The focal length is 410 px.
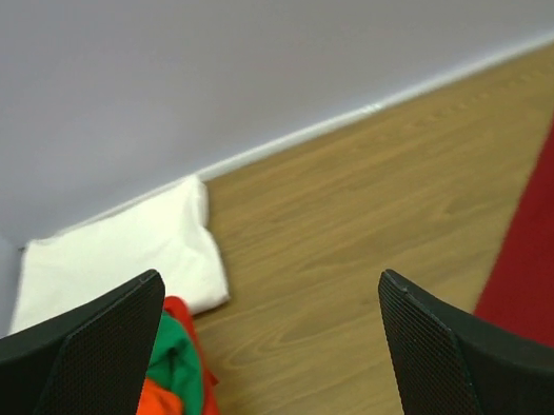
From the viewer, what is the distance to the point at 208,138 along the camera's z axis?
65.1cm

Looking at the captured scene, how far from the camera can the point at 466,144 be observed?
559 mm

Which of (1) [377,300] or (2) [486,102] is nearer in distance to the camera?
(1) [377,300]

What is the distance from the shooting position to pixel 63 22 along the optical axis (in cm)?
50.0

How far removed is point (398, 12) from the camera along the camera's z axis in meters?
0.604

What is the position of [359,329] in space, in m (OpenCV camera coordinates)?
(0.085, 0.124, 0.414)

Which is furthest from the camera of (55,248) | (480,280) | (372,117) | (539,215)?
(372,117)

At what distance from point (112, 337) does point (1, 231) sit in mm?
671

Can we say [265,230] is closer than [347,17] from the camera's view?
Yes

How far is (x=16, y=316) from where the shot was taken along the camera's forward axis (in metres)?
0.507

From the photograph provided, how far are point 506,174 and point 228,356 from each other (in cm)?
39.8

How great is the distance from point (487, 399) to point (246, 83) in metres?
0.587

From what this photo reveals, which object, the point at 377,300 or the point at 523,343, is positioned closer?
the point at 523,343

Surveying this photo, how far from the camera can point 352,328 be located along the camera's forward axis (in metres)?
0.417

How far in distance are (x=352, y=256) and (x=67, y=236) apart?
1.336 feet

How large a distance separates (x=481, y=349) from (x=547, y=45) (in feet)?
2.543

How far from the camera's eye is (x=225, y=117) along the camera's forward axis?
2.087 ft

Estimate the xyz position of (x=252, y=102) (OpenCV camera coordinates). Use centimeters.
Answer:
(-3.7, -15.8, 63.3)

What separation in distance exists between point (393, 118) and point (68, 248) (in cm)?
51.3

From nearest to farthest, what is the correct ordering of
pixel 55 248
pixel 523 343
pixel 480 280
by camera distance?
pixel 523 343, pixel 480 280, pixel 55 248

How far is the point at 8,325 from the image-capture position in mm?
587

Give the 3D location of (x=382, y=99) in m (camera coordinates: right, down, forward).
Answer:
(0.174, -0.177, 0.682)

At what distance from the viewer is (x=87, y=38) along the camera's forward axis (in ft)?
1.697
